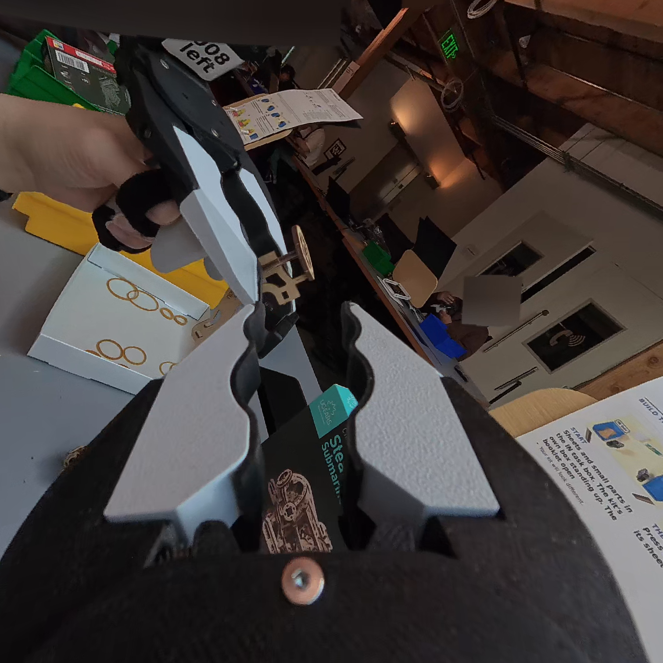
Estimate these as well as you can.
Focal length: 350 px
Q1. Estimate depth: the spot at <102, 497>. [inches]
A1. Roughly 2.4 inches from the viewpoint.

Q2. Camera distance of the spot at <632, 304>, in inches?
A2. Roughly 154.2 inches from the viewpoint.

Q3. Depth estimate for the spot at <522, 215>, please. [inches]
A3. Depth: 192.6 inches.

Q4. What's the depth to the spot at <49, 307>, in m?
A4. Looks like 0.359 metres.

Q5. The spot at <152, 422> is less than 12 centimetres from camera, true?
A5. yes

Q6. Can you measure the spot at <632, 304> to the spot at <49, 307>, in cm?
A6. I'd say 493.9 centimetres.

